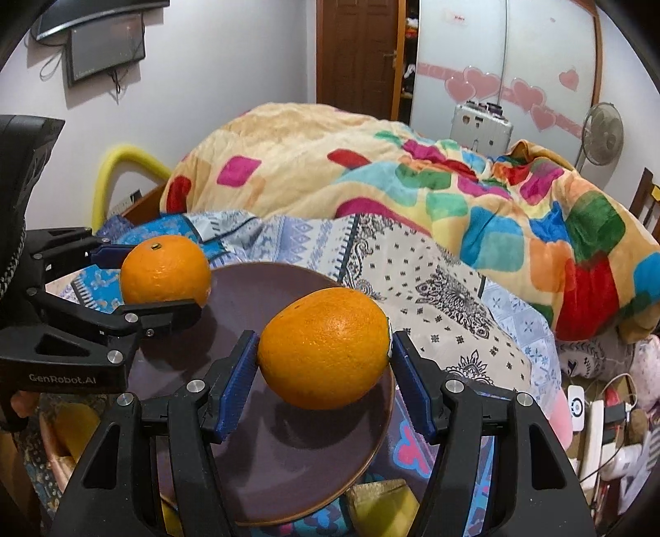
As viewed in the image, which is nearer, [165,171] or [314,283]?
[314,283]

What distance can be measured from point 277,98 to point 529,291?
7.447 ft

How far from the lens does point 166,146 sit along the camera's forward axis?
1072 millimetres

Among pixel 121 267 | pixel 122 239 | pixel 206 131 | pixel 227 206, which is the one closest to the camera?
pixel 121 267

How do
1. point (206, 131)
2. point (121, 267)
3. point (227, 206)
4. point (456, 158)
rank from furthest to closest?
point (206, 131) → point (456, 158) → point (227, 206) → point (121, 267)

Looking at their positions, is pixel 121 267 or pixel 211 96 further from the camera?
pixel 211 96

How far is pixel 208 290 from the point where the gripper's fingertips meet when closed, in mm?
82

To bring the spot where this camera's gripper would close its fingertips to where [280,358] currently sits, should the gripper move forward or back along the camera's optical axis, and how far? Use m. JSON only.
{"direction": "back", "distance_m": 0.033}

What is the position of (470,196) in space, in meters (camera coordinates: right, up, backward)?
(0.277, 0.144, -0.405)

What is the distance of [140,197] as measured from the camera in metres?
1.046

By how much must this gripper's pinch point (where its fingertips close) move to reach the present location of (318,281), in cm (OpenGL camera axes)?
(-0.4, 3.0, -7.3)

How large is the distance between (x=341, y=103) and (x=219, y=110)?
133.2 cm

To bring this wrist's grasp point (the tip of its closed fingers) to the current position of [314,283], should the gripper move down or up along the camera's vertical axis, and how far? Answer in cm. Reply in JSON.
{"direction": "up", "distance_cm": 2.9}

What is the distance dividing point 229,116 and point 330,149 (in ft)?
4.534

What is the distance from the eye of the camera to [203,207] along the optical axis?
1.636ft

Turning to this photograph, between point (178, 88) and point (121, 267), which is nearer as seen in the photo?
point (121, 267)

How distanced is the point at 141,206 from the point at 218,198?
11.52 inches

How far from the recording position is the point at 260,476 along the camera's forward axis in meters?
0.106

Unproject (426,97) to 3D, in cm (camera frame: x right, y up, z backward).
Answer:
(72.9, 123.0, -136.2)

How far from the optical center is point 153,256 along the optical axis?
127mm

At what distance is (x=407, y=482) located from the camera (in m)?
0.107

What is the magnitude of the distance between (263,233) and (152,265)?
0.255 meters

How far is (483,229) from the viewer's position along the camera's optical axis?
1.204 feet

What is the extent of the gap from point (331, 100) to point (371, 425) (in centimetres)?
272.6

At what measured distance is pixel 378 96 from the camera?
1.913m

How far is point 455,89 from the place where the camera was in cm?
122.6

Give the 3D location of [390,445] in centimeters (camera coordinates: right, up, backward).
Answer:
(4.1, -10.5, -12.6)
